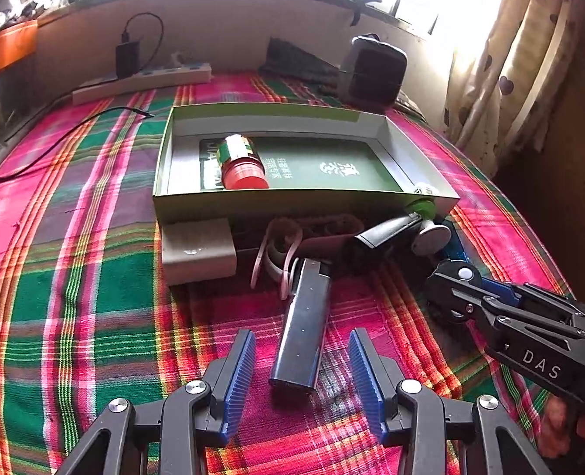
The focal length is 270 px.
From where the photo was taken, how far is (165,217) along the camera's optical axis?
0.143m

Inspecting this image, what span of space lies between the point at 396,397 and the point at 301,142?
0.825ft

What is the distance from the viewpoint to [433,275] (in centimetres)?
15.6

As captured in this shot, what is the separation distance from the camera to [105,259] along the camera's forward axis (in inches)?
5.47

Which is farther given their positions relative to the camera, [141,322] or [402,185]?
[402,185]

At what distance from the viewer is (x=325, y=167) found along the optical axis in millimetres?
246

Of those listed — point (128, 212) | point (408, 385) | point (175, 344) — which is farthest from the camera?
point (128, 212)

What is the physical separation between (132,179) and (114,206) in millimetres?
33

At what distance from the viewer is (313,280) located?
0.147 meters

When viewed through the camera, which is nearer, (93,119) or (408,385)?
(408,385)

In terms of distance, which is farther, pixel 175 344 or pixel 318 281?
pixel 318 281

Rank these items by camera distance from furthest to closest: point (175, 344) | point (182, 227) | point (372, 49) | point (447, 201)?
point (372, 49) → point (447, 201) → point (182, 227) → point (175, 344)

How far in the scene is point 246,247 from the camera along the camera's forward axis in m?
0.151

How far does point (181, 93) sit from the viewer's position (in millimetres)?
345

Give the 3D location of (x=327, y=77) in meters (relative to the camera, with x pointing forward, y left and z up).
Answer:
(0.494, -0.070, 0.342)

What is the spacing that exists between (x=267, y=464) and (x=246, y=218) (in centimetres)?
13.4

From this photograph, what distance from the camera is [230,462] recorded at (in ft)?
0.272

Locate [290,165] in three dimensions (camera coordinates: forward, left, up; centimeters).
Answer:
(23.6, 0.2, 6.5)

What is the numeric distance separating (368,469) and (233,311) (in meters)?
0.108

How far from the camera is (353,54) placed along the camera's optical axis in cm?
36.4

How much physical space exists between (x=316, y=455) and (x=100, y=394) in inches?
4.22

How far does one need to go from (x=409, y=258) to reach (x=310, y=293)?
9.3cm

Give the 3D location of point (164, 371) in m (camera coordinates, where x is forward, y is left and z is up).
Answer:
(0.106, 0.061, -0.062)
